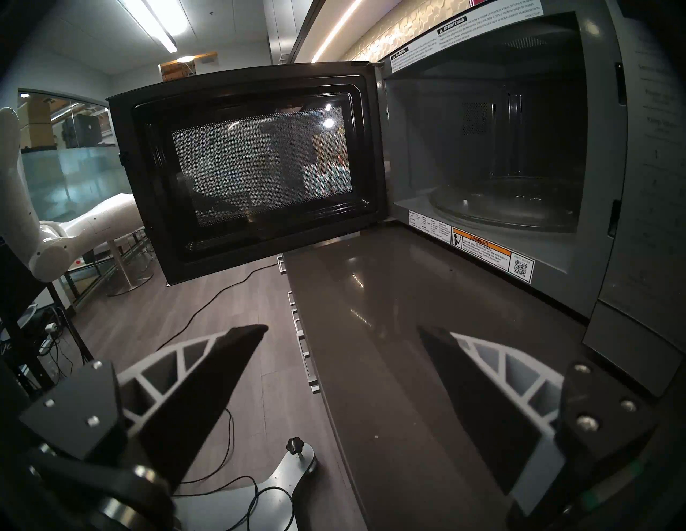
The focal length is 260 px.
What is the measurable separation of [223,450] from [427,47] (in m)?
1.38

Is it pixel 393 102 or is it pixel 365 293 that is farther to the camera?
pixel 393 102

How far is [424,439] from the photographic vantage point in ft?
0.51

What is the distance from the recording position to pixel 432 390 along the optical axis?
7.38 inches

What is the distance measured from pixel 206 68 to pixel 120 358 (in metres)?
4.40

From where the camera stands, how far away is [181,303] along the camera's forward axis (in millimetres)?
2113

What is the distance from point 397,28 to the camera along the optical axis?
34.02 inches

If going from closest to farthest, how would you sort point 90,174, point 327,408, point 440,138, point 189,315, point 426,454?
point 426,454 < point 327,408 < point 440,138 < point 189,315 < point 90,174

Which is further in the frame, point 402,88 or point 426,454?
point 402,88

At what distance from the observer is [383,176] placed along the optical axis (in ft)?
1.64

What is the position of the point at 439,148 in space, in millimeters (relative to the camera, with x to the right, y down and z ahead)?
(200, -223, 505)

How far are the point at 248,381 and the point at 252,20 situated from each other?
181.19 inches

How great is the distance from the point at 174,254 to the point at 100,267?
3918 mm

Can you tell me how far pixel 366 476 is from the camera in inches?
5.48

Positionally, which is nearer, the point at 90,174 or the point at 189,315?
the point at 189,315

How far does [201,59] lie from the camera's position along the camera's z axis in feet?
11.89

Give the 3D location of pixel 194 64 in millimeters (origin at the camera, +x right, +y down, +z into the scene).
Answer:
(-2364, -3170, 3655)

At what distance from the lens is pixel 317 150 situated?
442mm

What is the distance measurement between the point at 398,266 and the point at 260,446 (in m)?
1.03

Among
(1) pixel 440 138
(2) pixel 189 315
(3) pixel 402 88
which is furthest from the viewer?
(2) pixel 189 315

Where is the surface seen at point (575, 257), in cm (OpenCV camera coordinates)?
(21.2, -0.1, 20.4)

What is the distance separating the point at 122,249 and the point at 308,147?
416.4 cm

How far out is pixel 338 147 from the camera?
0.45 m
